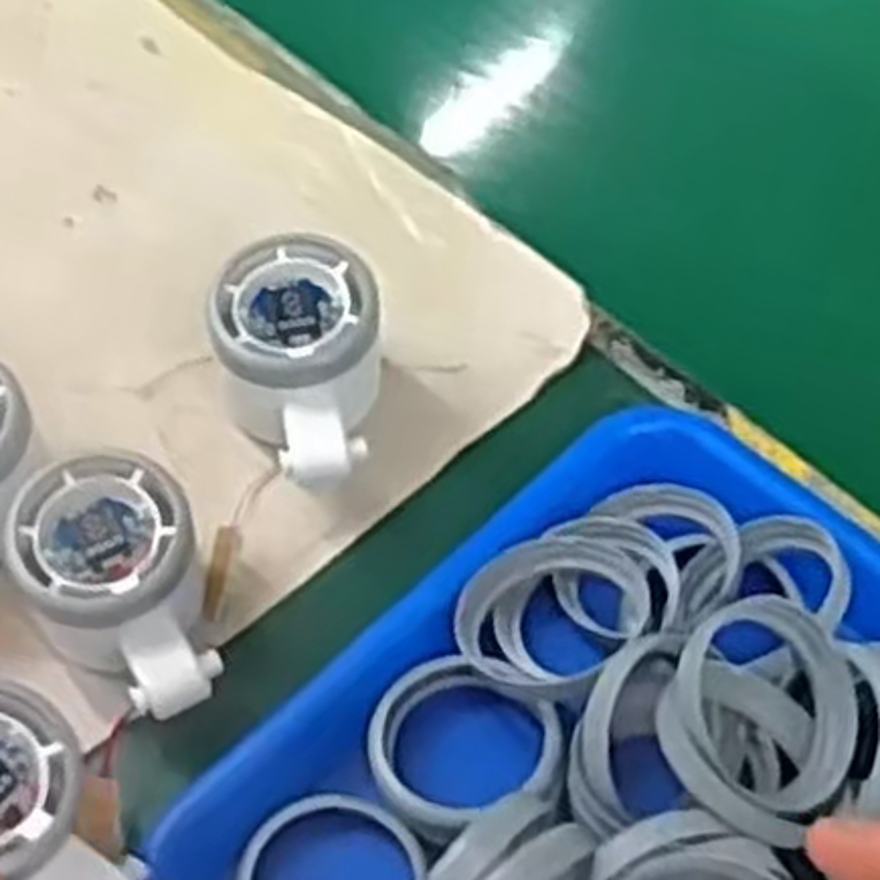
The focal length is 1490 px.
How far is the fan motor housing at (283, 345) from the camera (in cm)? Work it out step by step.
Edges: (302, 233), (302, 486)
Real size ~ 8.7 cm
Size in the image = 486 - 233 = 253 px
Depth = focal length * real size / size in the image = 1490 * 8.7 / 253 = 51.2 cm
